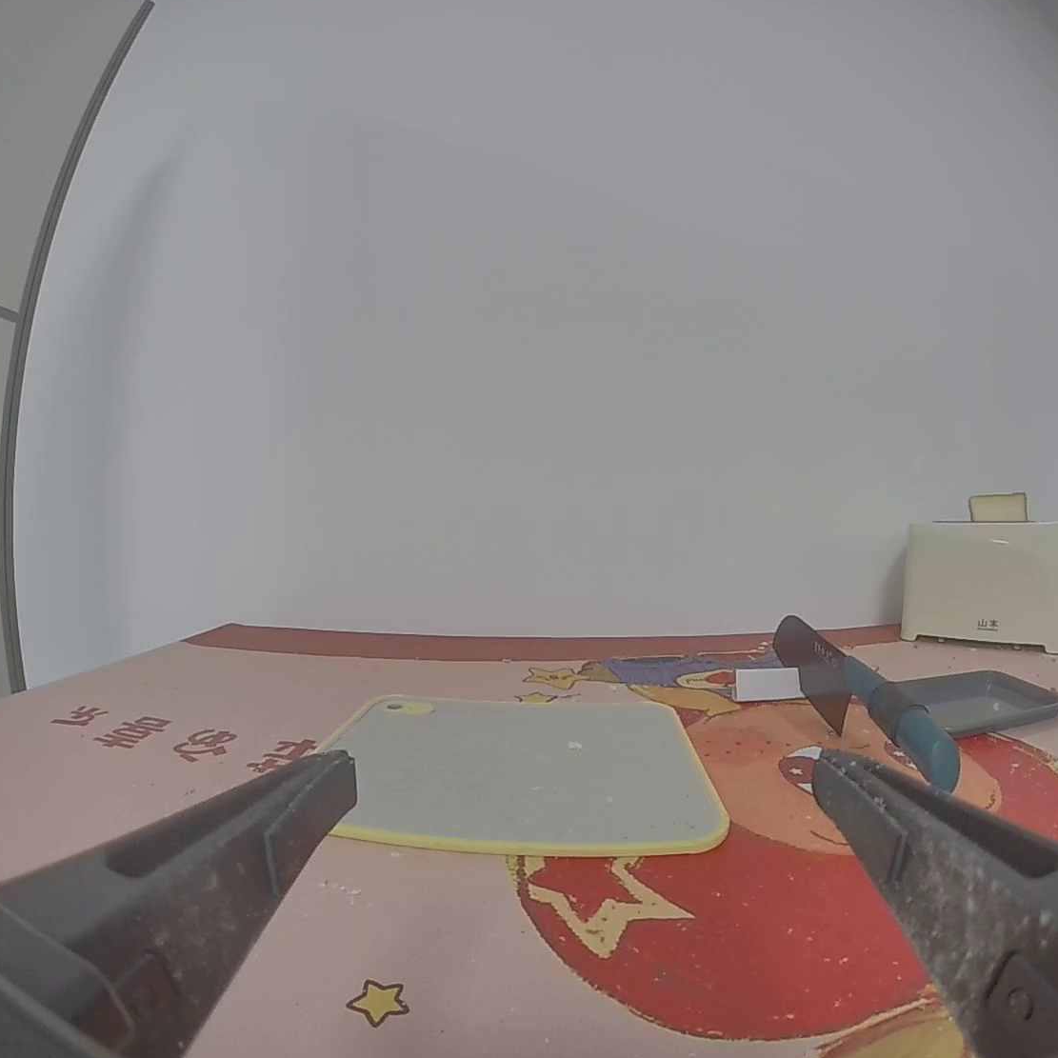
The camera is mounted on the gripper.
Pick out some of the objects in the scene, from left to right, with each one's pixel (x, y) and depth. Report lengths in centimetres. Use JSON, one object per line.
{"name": "gray cutting board", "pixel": [572, 777], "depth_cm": 28.4}
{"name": "blue handled knife", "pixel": [829, 678], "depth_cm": 34.2}

